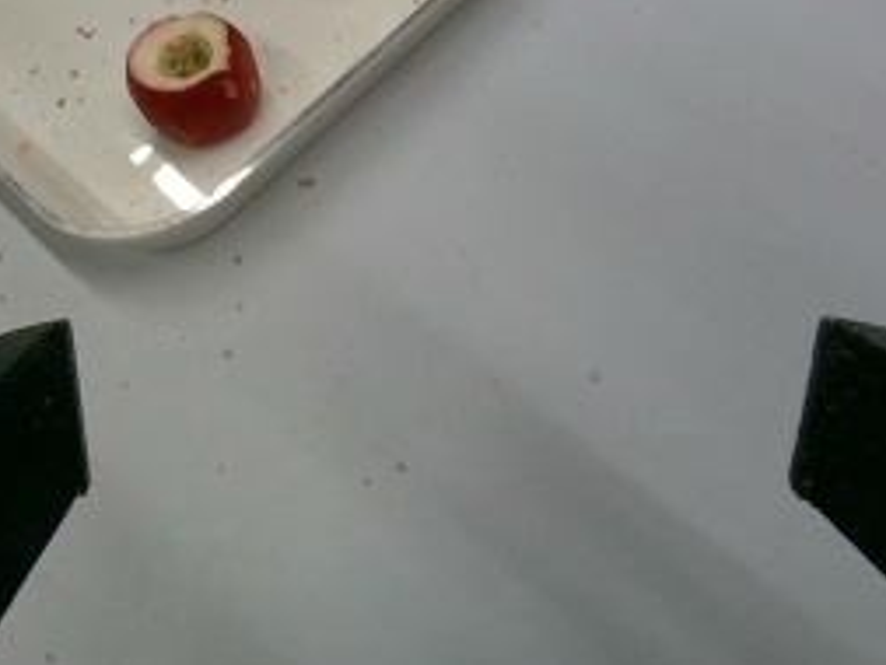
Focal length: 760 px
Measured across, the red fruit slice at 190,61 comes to 2.8 centimeters.
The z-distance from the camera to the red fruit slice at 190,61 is 18.5 centimeters.
